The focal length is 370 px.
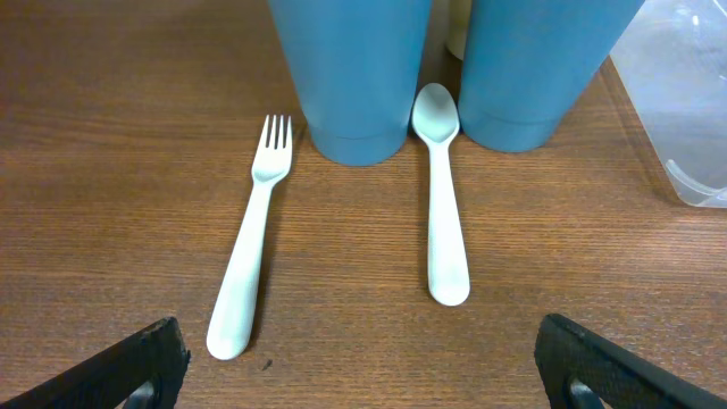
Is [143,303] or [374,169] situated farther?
[374,169]

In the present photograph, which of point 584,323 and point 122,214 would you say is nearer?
point 584,323

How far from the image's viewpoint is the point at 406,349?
18.9cm

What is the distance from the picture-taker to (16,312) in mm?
206

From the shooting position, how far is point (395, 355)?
0.616ft

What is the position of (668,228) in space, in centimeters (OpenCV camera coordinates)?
(18.2, 1.4, 21.8)

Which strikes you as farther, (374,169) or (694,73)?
(694,73)

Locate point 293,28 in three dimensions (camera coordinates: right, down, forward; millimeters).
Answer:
(-33, -82, 170)

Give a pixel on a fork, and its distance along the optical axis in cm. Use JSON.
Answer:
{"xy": [252, 256], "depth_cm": 20.9}

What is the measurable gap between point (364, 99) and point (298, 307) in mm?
119

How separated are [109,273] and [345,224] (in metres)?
0.143

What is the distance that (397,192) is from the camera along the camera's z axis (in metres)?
0.239

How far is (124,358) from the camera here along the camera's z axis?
2.83 inches

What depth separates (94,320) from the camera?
0.202 m

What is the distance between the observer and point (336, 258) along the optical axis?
8.53 inches

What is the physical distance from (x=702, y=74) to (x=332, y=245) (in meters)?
0.313

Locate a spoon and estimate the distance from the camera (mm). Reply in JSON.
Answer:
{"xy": [443, 198], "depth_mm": 226}

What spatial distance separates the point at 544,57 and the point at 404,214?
0.114 m

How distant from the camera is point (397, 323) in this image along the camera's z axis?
0.643 ft
